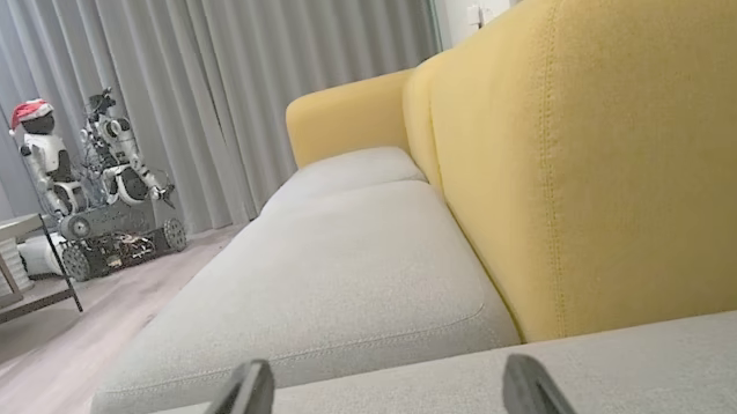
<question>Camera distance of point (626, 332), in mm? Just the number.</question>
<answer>483</answer>
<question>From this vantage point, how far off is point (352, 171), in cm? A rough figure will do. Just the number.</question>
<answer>214</answer>
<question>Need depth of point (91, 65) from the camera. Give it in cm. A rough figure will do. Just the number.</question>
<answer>385</answer>
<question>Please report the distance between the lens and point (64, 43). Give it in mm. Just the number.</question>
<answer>3832</answer>
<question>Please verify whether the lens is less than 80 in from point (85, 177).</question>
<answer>no</answer>
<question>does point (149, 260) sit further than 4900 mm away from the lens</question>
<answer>no</answer>
